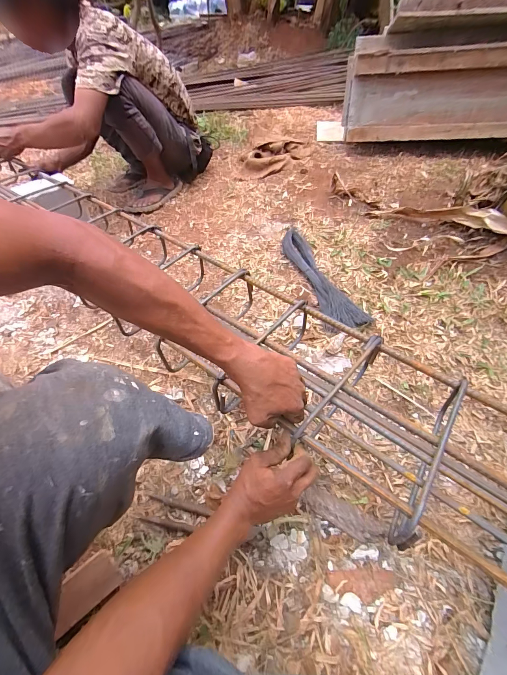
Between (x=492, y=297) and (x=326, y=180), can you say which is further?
(x=326, y=180)

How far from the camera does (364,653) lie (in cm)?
42.2

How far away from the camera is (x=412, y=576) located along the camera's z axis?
0.469 metres

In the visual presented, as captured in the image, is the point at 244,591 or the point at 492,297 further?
the point at 492,297

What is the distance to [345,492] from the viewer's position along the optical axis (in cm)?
54.5

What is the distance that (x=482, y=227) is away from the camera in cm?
84.0

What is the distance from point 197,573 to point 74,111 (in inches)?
46.38

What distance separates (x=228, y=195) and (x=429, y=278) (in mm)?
791

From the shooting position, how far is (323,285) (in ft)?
2.689

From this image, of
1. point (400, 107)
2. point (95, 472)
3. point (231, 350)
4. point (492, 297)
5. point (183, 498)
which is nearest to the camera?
point (95, 472)

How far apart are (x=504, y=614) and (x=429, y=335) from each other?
1.685ft

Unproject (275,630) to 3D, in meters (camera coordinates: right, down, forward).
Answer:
(0.031, 0.418, 0.438)

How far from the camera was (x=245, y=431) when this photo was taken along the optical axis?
0.623m

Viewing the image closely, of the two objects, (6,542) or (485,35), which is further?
(485,35)

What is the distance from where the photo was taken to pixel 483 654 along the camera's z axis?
0.404 metres

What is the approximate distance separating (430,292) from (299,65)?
229.0cm

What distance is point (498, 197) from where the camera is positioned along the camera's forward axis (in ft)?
2.738

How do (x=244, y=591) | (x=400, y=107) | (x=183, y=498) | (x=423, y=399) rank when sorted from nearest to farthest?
(x=244, y=591), (x=183, y=498), (x=423, y=399), (x=400, y=107)

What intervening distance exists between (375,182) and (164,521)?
3.983 ft

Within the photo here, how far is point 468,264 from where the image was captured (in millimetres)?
822

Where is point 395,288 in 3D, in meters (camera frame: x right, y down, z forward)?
(0.394, -0.135, 0.851)

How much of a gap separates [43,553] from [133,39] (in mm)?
1269

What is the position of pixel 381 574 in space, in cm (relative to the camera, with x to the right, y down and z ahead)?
(19.8, 36.7, 47.5)
